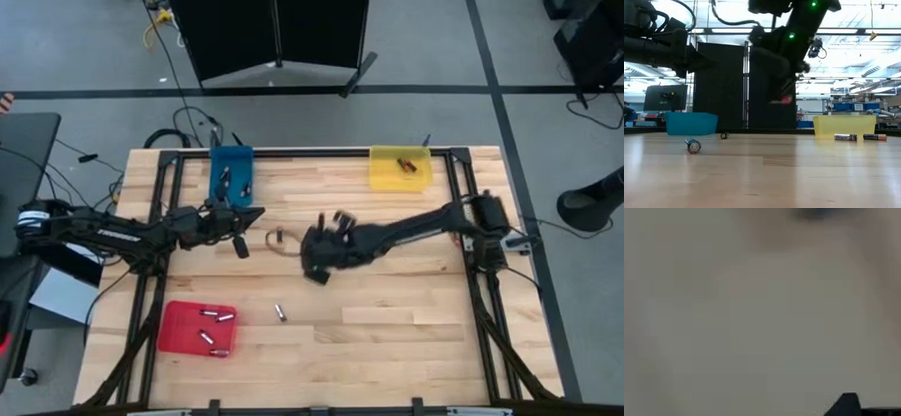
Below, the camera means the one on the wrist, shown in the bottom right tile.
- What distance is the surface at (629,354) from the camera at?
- ~18.9 centimetres
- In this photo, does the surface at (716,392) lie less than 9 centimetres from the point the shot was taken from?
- no
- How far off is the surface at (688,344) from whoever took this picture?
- ~19.1 centimetres
